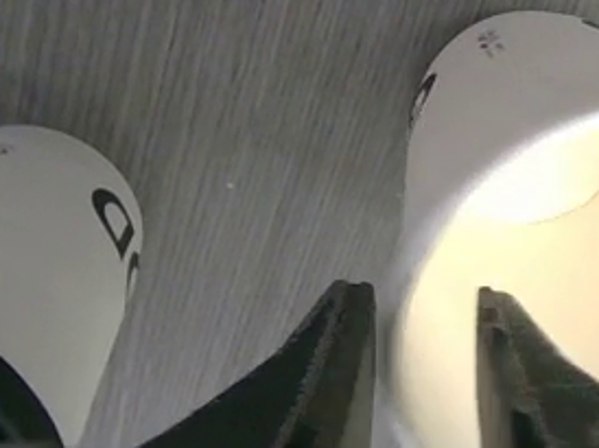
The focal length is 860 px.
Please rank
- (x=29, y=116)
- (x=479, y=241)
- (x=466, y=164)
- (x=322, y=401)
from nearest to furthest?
(x=322, y=401)
(x=466, y=164)
(x=479, y=241)
(x=29, y=116)

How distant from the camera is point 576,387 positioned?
0.093 m

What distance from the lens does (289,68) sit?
0.237m

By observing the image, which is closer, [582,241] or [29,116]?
[582,241]

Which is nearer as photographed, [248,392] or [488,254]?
[248,392]

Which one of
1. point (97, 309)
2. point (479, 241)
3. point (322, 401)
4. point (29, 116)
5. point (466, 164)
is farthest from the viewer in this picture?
point (29, 116)

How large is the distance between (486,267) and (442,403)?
6.7 centimetres

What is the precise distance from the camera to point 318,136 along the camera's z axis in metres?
0.245

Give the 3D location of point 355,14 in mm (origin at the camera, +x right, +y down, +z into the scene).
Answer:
(15, -56, 228)

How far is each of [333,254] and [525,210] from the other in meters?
0.060

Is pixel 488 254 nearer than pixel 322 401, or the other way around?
pixel 322 401

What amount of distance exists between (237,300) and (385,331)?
13.3 cm

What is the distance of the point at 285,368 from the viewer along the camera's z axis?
4.13 inches

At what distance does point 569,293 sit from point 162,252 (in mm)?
123

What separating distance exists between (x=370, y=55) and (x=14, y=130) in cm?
10.0

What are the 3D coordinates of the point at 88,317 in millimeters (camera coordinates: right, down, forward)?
(-47, 21, 206)

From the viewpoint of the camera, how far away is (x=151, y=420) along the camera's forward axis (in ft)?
0.987

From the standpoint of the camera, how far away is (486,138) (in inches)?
5.60

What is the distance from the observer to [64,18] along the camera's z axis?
0.239 metres

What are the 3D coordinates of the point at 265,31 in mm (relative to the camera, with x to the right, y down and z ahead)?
(-8, -52, 233)

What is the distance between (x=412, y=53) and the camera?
0.756ft

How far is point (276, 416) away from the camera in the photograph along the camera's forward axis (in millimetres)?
90

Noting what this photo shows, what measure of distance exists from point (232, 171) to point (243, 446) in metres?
0.176
